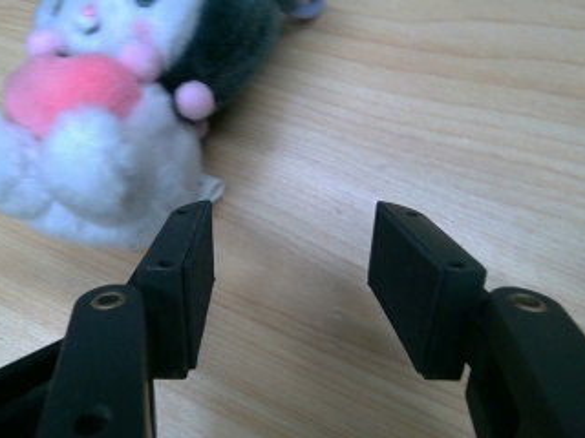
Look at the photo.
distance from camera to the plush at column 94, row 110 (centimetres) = 8
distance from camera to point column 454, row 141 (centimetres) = 14
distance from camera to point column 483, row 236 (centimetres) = 13
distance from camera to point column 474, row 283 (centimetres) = 7
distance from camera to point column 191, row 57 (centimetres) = 10
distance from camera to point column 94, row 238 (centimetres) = 10
